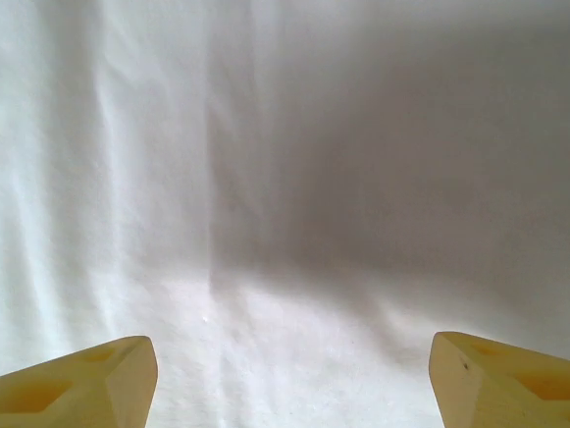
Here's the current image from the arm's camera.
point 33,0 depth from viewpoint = 15 cm.
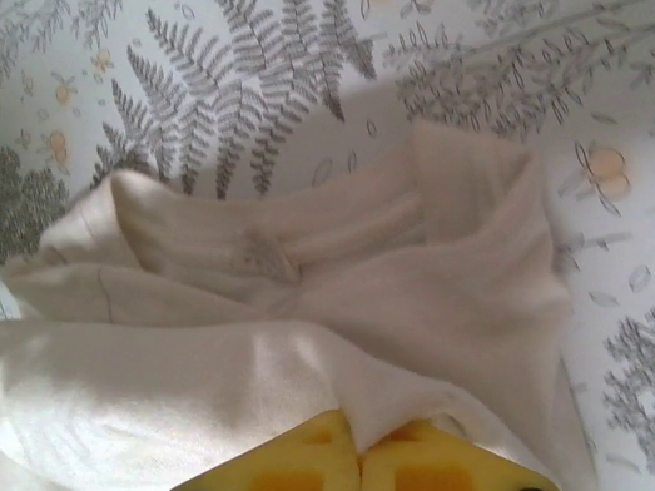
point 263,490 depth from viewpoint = 7 cm.
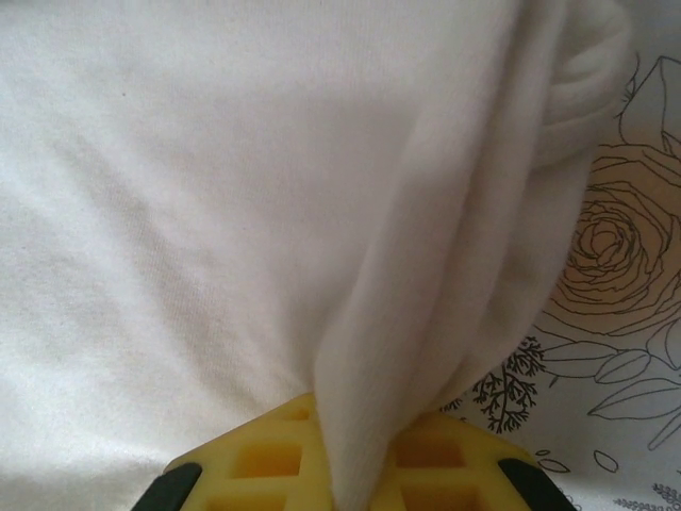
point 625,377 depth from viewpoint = 8 cm.
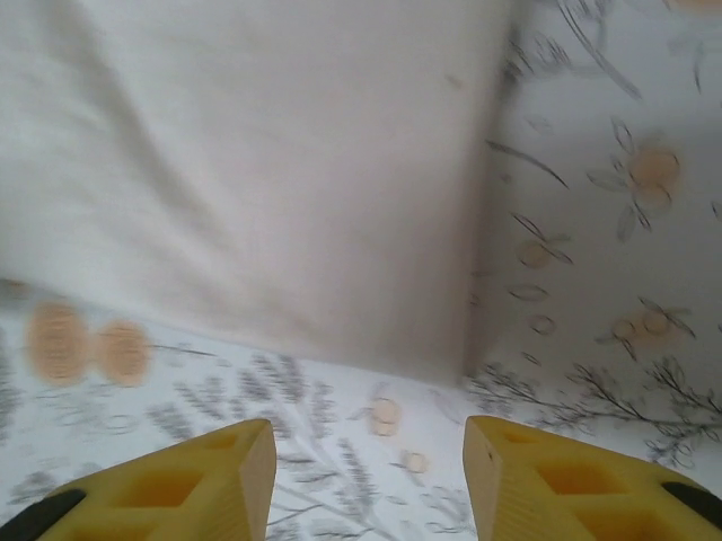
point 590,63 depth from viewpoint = 14 cm.
